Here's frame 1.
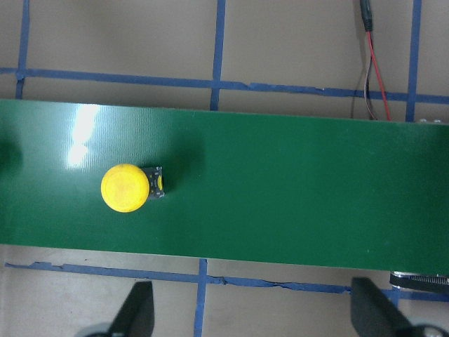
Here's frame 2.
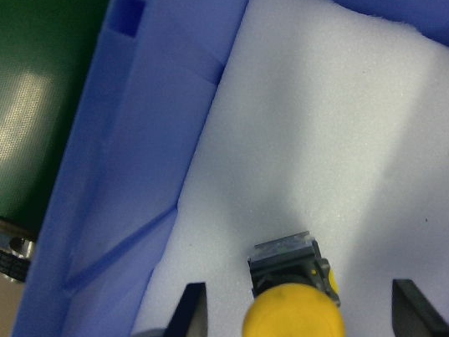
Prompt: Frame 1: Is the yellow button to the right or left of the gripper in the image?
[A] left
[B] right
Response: [A]

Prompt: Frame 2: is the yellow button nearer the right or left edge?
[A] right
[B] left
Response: [A]

